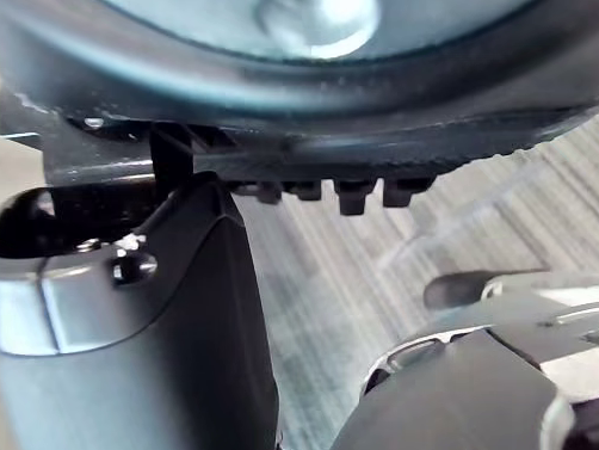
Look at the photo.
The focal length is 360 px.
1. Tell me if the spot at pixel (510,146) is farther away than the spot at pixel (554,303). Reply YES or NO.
NO
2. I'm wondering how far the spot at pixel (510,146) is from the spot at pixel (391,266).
53.0 centimeters
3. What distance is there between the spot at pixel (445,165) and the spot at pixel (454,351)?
8.5 centimeters
